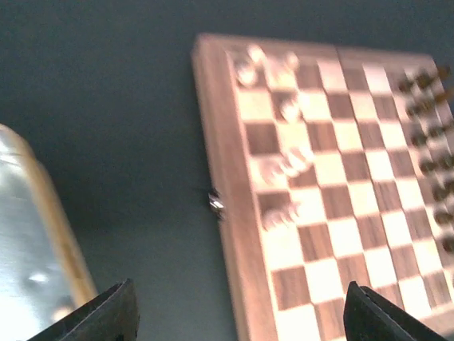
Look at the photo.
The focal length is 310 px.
In the left-right direction, the board located at [369, 231] is displaced from the claw by 11 cm to the right.
The approach-axis offset between the TCP and the board located at [369, 231] is 16 cm.
